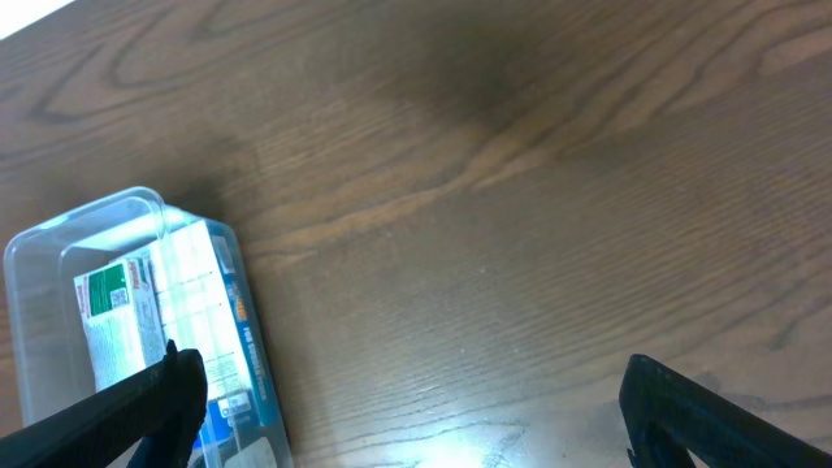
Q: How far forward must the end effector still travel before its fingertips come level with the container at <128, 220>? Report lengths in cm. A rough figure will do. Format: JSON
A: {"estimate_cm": 21}
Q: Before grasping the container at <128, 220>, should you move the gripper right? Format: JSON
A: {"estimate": false}
